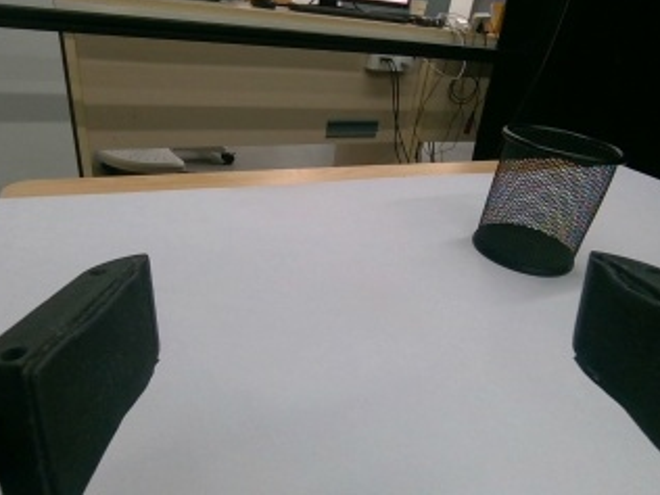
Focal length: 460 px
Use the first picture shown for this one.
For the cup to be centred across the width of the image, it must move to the left.
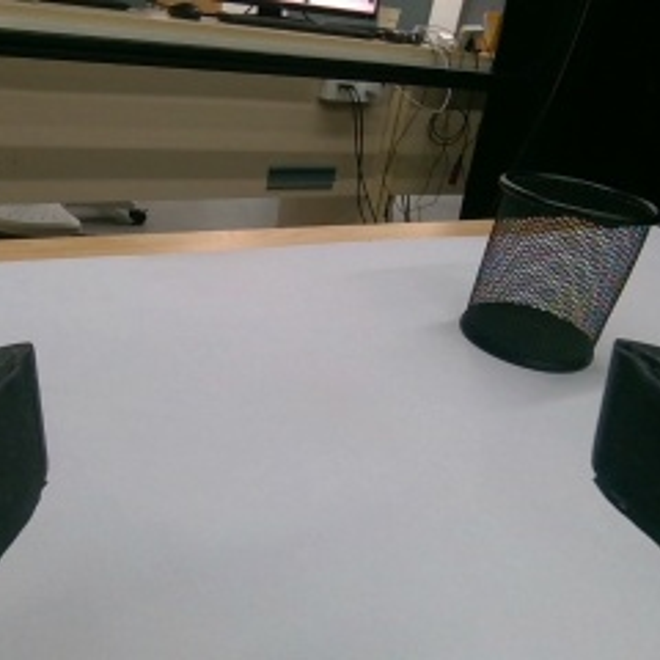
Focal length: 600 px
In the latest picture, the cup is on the right.
